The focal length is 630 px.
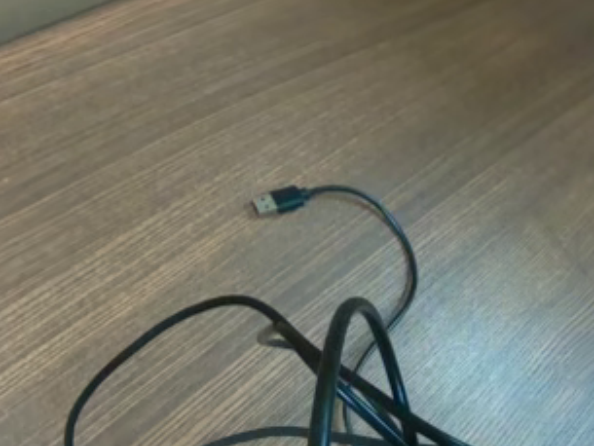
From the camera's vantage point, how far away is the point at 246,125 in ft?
1.333

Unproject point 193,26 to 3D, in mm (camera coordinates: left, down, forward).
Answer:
(69, -131, 435)

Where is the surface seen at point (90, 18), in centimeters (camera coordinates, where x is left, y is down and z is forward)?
(13.1, -12.9, 41.4)

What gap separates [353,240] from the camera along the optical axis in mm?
386

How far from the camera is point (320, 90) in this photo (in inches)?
17.30

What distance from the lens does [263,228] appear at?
373 mm

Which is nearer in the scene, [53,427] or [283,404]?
[53,427]

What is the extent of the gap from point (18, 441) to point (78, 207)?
12.5cm

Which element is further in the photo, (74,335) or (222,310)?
(222,310)

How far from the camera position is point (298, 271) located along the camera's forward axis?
0.365 metres

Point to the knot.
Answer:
(367,411)

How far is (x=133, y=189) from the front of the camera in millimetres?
362

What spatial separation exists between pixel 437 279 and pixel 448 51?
7.97 inches

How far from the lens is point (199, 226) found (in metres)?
0.361

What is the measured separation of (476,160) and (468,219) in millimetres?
52

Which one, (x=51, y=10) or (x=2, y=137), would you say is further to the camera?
(x=51, y=10)

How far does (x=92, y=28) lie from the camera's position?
1.347 feet

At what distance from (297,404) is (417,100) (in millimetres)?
243
